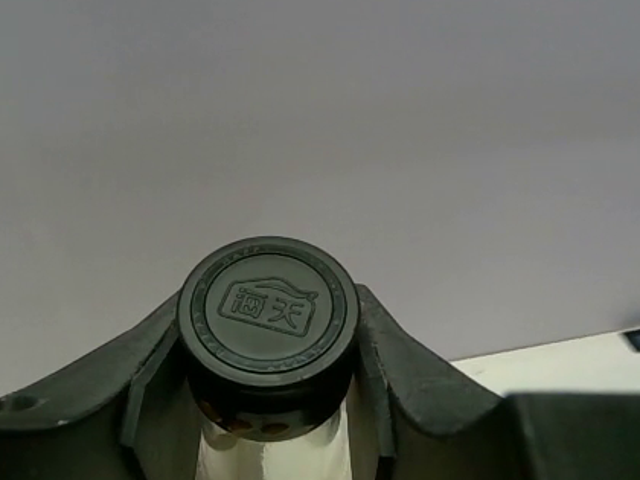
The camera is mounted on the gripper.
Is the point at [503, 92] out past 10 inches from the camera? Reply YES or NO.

YES

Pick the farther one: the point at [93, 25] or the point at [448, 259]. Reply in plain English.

Between the point at [93, 25] and the point at [448, 259], the object deeper in the scene is the point at [448, 259].

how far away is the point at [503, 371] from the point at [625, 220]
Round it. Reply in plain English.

Straight-line distance, the point at [625, 220] to the point at [503, 371]: 9 inches.

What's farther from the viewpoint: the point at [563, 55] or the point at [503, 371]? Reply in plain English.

Looking at the point at [563, 55] and the point at [503, 371], the one further back is the point at [503, 371].

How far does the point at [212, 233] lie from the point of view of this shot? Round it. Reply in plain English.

Looking through the camera, the point at [212, 233] is about 21 inches away.

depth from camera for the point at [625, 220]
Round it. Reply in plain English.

The point at [625, 220] appears at a camera distance of 26 inches.

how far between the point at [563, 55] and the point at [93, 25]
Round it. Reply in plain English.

The straight-line distance between the point at [563, 55] and the point at [93, 25] is 14 inches.

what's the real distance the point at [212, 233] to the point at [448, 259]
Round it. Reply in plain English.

Taking depth into account, the point at [212, 233] and the point at [448, 259] are 10 inches apart.

